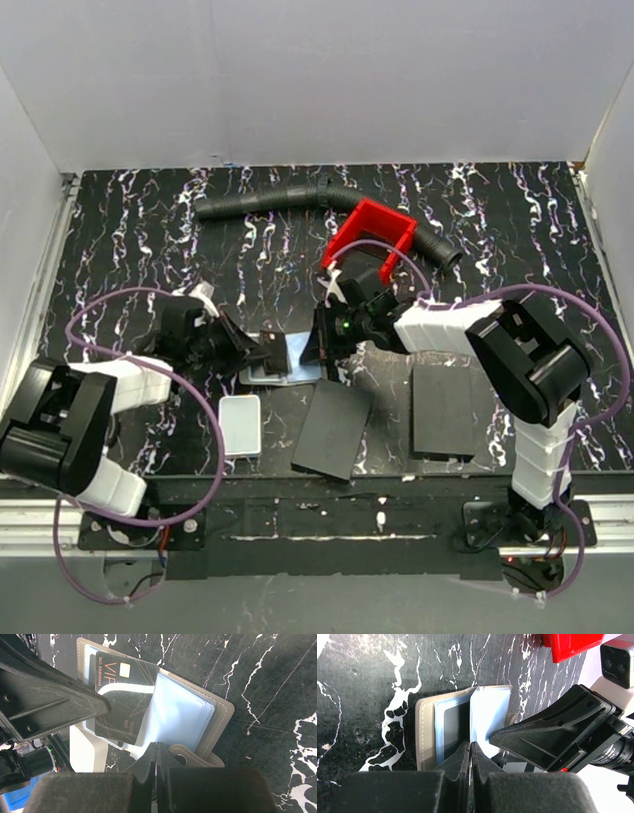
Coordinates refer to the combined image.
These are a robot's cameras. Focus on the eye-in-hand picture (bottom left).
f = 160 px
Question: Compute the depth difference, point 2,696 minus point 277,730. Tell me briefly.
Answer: 1.3 inches behind.

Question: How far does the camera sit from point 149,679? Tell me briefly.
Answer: Approximately 5.3 inches.

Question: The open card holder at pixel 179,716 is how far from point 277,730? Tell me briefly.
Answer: Roughly 2.5 inches.

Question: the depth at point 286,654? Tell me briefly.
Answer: 3.3 inches or so.

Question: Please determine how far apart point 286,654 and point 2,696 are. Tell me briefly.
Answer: Around 7.8 inches, point to point.

